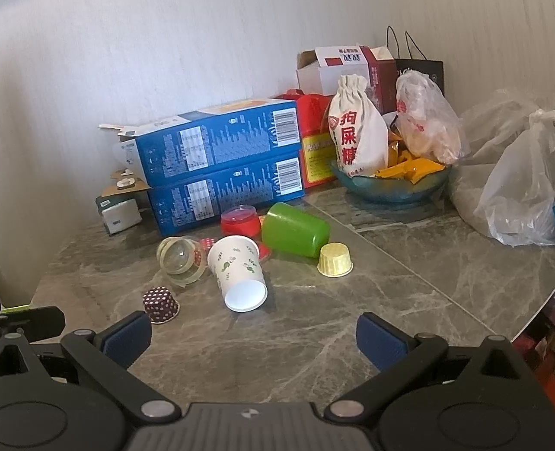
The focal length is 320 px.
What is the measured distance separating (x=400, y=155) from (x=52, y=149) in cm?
79.6

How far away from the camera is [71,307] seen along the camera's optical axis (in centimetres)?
42.1

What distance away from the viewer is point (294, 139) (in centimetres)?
61.0

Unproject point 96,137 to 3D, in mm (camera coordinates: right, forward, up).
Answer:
(-439, 679, 222)

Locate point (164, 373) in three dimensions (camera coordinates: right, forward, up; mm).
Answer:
(-118, 298, -156)

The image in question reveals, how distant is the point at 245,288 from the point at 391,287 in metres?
0.176

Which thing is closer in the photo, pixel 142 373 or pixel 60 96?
pixel 142 373

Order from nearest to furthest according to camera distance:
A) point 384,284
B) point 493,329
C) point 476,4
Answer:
point 493,329 < point 384,284 < point 476,4

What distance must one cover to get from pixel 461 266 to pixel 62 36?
92.6 cm

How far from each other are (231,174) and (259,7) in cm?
50.1

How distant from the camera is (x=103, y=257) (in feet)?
1.811

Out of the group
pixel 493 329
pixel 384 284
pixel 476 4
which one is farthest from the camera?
pixel 476 4

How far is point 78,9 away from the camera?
1.756 ft

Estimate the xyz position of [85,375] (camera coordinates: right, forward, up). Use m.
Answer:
(-0.046, 0.062, -0.036)

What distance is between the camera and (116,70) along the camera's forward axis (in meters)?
0.639

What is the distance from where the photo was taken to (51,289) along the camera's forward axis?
476 millimetres

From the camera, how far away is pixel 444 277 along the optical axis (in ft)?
1.207

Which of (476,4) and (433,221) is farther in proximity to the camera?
(476,4)

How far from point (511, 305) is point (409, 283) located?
0.449ft

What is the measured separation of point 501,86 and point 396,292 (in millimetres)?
665

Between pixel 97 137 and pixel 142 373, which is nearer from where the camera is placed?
pixel 142 373

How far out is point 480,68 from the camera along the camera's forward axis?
0.656m

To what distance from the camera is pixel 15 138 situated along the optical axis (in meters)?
0.581
